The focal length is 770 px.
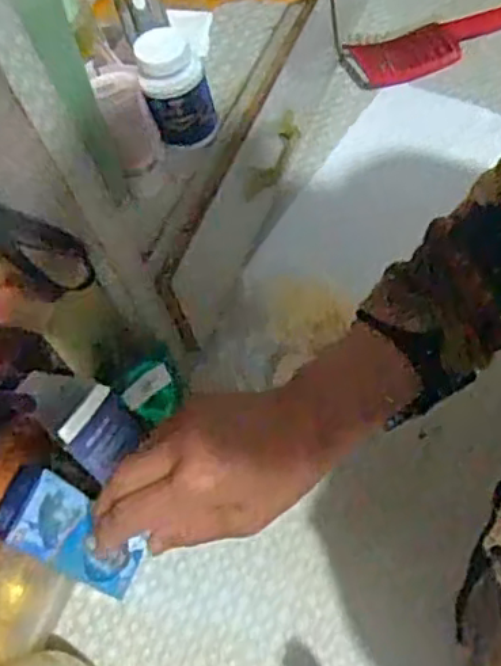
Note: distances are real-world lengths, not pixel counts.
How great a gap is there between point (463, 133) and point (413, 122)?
5.5 centimetres

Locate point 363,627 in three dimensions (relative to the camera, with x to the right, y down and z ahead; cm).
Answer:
(8.1, 20.1, 55.5)

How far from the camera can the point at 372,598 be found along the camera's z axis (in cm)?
55.9

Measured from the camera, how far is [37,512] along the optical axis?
0.50 meters

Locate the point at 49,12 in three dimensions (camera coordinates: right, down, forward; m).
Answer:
(-0.111, -0.179, 0.421)

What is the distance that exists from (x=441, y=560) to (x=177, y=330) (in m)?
0.25

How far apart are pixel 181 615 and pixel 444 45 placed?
63.6 centimetres

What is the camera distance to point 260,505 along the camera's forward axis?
16.88 inches

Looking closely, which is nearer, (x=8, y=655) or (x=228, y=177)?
(x=8, y=655)

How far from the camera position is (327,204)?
77.6 centimetres

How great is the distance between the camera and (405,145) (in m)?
0.78

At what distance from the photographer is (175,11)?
65.5 centimetres

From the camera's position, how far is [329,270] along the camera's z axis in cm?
78.6

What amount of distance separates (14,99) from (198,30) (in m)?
0.33

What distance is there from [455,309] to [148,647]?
0.34 m

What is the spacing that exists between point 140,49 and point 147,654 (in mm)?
426

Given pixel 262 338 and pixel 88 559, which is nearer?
pixel 88 559

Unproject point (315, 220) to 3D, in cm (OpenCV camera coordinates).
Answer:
(6.9, -11.8, 77.9)

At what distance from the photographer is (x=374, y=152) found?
780mm

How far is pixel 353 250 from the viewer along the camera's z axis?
0.78 meters
